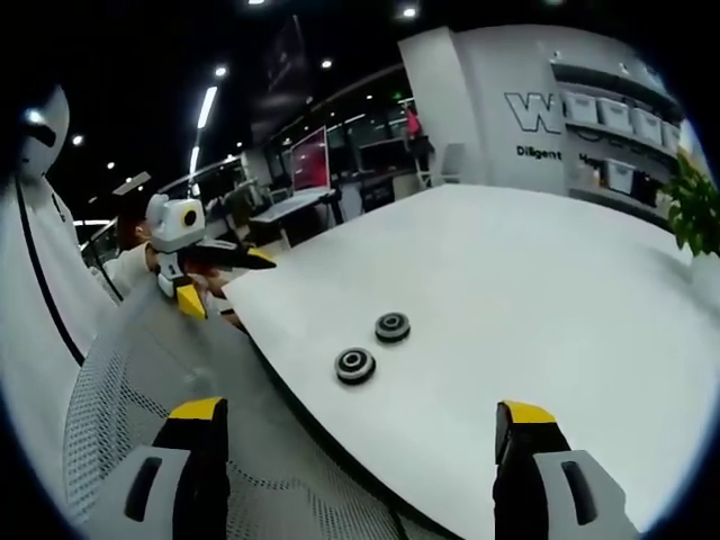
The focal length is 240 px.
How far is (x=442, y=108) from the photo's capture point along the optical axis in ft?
6.04

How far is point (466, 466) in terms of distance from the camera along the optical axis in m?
0.14

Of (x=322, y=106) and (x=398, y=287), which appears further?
(x=322, y=106)

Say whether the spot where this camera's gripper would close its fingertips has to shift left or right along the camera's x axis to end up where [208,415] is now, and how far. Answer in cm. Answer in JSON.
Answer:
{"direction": "left", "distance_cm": 6.8}

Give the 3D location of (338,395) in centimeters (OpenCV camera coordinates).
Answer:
(-2.6, 11.5, 23.1)

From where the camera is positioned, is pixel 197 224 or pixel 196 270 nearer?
pixel 197 224

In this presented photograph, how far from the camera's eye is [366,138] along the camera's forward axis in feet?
10.47

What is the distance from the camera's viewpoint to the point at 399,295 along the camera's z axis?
0.37m

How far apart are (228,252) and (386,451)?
0.31 metres

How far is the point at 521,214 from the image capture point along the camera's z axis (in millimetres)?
599

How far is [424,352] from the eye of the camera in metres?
0.26

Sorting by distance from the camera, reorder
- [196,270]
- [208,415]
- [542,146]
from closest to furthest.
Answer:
[208,415] → [196,270] → [542,146]

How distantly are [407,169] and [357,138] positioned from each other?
148.4 cm

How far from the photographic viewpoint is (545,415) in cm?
6.6

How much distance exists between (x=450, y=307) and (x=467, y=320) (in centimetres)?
3.5

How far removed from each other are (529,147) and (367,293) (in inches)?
101.48

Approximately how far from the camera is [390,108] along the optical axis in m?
2.68

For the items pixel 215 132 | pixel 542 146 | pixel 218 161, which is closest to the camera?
pixel 542 146

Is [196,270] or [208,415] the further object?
[196,270]

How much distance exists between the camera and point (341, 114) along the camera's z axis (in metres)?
3.13

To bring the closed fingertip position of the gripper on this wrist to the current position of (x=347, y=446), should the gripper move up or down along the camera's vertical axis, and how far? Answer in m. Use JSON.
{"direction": "down", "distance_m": 0.082}

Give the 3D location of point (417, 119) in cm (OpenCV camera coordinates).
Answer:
(57.7, -175.6, 202.8)

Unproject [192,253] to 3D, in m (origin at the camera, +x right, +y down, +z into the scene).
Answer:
(-0.241, -0.046, 0.273)

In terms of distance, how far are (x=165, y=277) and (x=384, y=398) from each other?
0.908 ft

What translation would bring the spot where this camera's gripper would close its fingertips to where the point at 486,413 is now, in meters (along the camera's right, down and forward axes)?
(0.109, 0.055, 0.049)

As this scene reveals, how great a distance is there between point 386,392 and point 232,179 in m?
4.67

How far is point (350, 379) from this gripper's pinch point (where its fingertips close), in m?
0.12
